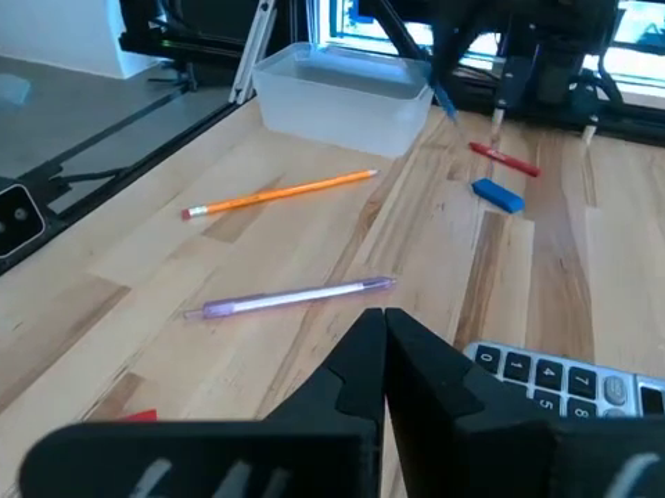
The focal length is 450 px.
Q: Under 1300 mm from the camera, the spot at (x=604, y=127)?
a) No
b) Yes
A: b
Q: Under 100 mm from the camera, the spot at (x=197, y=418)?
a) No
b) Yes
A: a
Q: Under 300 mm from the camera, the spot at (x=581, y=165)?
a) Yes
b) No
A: b
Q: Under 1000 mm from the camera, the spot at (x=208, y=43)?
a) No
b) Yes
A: b
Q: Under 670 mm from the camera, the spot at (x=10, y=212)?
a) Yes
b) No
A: a
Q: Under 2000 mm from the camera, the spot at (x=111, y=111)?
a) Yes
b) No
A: b
